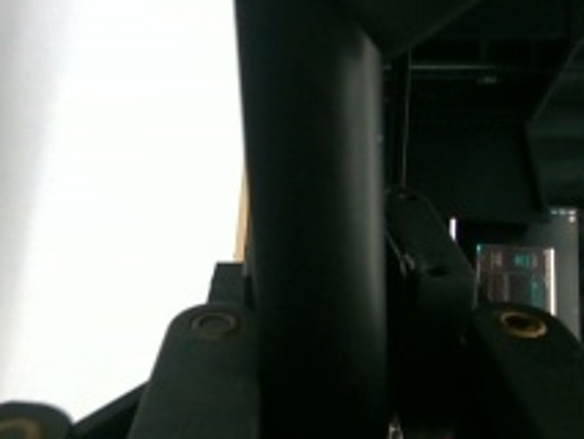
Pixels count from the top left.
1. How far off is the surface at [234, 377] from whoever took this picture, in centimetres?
6.7 centimetres
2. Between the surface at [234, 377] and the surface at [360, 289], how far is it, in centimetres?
1.8 centimetres
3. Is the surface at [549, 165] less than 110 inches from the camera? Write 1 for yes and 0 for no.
1
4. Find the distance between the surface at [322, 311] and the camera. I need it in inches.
2.5 inches
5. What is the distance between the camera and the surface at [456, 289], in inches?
3.0 inches
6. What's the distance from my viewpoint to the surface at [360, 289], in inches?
2.4 inches
